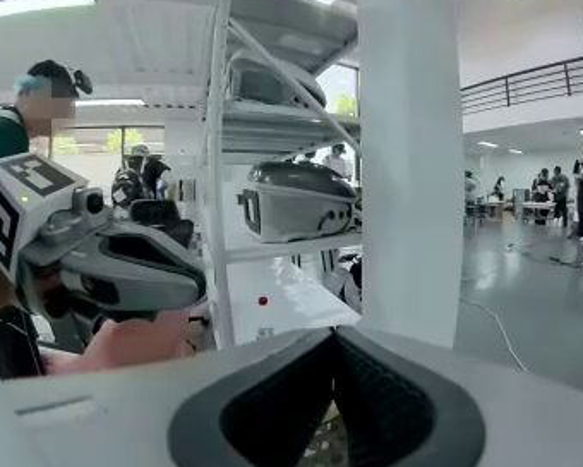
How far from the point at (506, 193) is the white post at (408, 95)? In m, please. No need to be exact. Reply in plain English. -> Estimated: 6.1 metres.
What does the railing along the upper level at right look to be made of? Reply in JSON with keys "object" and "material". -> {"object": "railing", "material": "metal"}
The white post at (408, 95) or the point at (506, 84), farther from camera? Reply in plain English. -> The point at (506, 84) is further away.
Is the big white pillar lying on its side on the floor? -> No, the pillar is standing upright.
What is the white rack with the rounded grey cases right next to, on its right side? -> The rack is right next to a thick white pillar.
